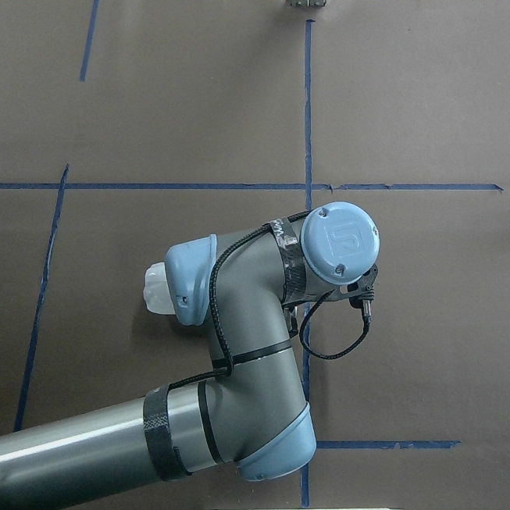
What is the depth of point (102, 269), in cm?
84.4
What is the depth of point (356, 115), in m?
0.945
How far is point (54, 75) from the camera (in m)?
0.975
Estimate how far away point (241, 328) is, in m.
0.476
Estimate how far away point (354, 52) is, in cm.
99.4
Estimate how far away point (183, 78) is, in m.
0.974
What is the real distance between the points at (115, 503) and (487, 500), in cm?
49.8
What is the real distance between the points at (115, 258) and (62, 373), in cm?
18.6
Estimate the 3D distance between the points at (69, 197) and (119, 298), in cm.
19.7
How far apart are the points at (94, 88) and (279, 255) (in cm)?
65.9
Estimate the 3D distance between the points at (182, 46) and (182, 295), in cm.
68.0
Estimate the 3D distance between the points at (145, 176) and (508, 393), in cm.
65.8
